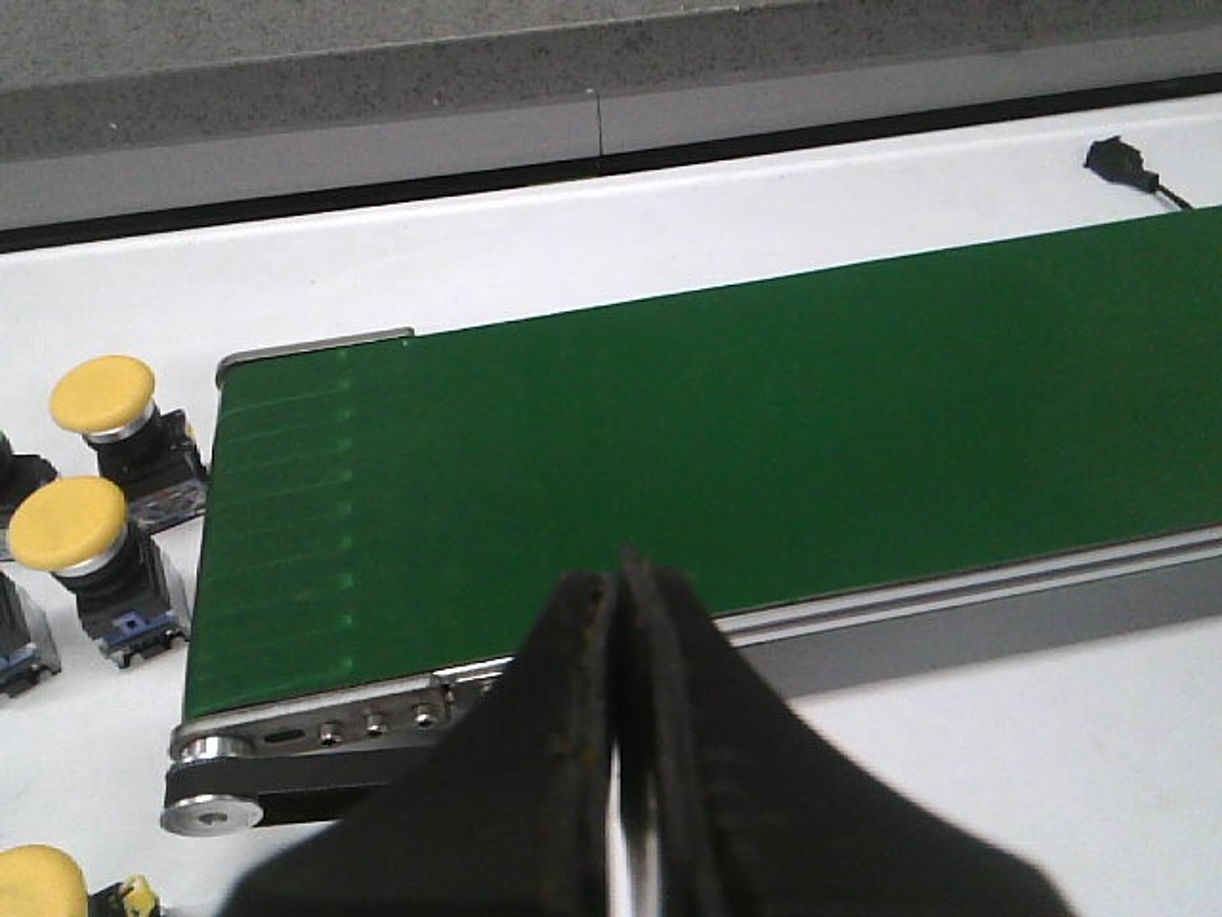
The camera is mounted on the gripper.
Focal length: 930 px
Q: the yellow button at (104, 396) broader than 2 cm
A: yep
